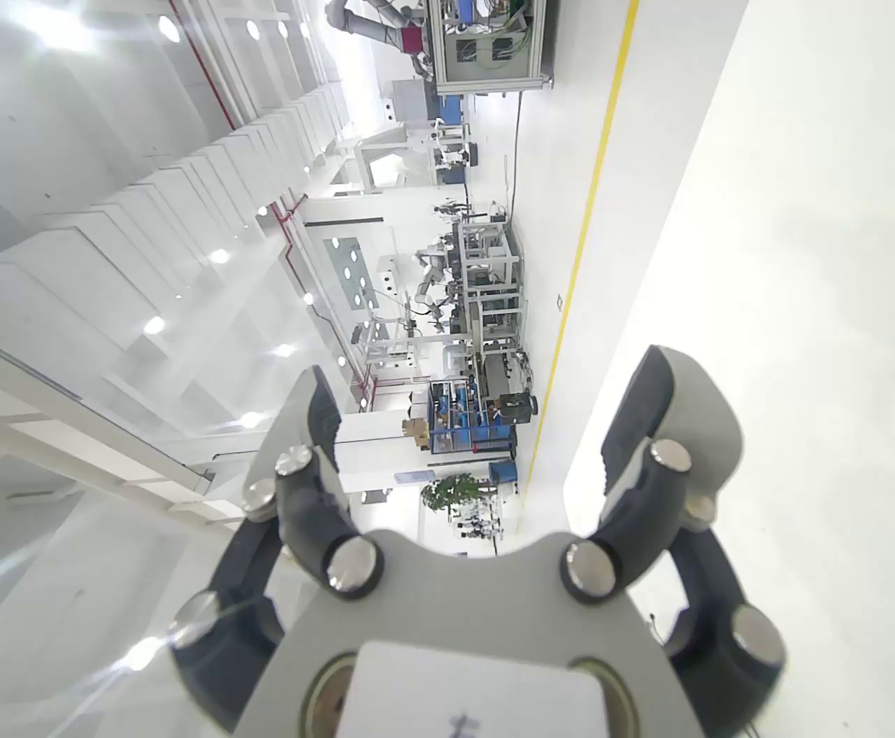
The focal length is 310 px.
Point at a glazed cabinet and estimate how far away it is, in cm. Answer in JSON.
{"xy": [489, 42], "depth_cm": 240.9}
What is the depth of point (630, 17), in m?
1.32
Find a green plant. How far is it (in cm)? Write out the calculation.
Position in the image: (454, 493)
Endpoints: (424, 505), (476, 480)
Size in pixels = √((476 − 424)² + (505 − 480)²) = 58 px
True size ≈ 104.2 cm
Distance from the camera = focal length × true size / size in pixels = 310 × 104.2 / 58 = 556.9 cm
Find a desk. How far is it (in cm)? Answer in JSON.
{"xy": [805, 244], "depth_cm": 18.9}
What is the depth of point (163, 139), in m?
3.34
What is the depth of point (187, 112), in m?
3.58
